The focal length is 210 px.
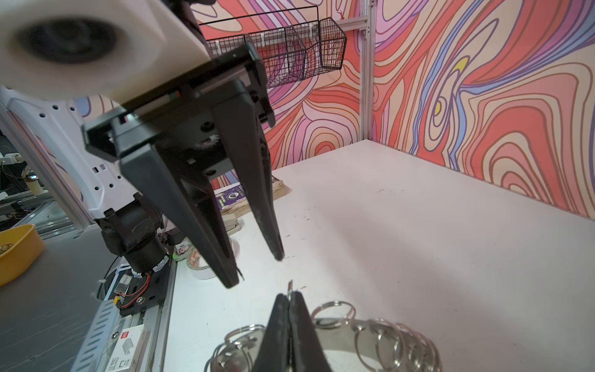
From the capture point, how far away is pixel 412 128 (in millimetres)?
676

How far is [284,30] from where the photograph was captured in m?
0.59

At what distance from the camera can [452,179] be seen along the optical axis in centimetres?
52.4

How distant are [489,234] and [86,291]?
2.509ft

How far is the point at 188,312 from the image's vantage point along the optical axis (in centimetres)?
34.0

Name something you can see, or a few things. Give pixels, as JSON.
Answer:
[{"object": "key ring", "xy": [336, 323]}]

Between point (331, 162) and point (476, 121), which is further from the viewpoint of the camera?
point (331, 162)

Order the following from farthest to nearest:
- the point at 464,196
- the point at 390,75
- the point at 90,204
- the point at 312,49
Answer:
the point at 390,75, the point at 312,49, the point at 464,196, the point at 90,204

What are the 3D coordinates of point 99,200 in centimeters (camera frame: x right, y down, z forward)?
(-29.4, 2.1, 32.5)

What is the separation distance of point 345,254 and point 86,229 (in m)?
0.72

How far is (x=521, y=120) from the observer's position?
0.43 metres

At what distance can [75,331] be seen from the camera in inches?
13.43

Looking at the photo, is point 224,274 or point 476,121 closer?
point 224,274

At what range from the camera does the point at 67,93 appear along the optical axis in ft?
0.21

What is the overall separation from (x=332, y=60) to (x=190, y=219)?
25.86 inches

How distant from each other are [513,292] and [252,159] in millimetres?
403

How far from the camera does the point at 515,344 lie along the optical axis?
0.788 feet

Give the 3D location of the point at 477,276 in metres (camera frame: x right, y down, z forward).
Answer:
(0.286, 0.128, 0.313)
